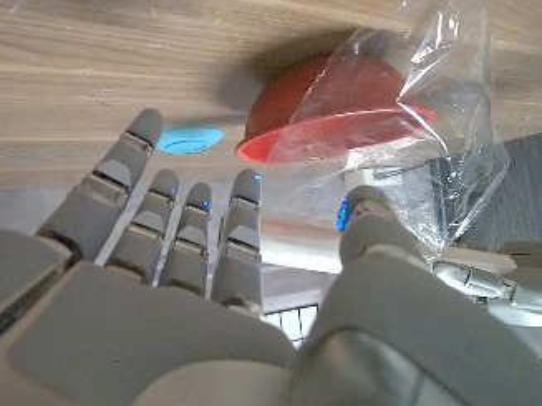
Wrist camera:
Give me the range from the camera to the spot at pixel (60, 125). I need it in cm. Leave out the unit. 34.1
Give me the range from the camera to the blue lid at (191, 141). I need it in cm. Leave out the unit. 45.0
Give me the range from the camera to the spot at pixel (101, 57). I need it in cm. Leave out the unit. 23.1
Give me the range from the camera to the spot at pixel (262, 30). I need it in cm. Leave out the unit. 24.2
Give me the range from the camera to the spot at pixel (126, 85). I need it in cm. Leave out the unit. 28.2
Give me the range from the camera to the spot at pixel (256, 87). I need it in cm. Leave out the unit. 33.6
